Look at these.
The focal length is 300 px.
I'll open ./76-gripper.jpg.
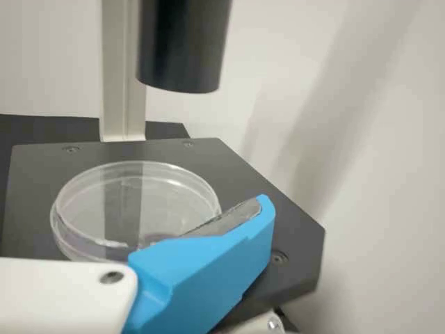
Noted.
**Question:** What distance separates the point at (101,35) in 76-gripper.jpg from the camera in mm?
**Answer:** 258 millimeters

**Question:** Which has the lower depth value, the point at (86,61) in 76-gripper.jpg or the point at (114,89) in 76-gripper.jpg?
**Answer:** The point at (114,89) in 76-gripper.jpg

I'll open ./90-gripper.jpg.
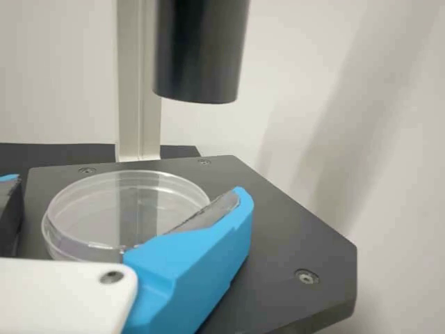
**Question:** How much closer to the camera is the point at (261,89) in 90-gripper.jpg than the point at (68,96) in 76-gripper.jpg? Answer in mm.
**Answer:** 320 millimeters

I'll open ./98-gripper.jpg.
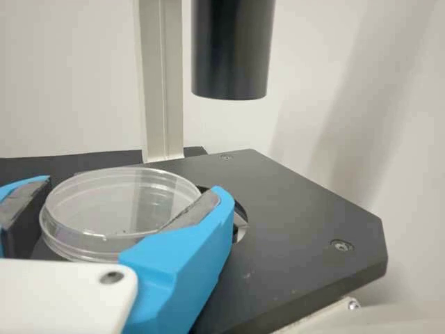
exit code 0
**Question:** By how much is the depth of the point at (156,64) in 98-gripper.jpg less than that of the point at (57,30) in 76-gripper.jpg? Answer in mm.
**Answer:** 403 millimeters

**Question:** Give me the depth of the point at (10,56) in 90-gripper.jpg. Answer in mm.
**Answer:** 668 millimeters

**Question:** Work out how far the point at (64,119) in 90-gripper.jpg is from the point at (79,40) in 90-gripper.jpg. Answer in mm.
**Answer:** 187 millimeters

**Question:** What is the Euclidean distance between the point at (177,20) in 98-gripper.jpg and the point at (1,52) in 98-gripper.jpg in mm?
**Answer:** 454 millimeters

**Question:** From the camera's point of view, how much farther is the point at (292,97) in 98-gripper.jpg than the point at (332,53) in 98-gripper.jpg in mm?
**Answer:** 66 millimeters

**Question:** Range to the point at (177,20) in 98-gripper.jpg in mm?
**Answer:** 267 millimeters

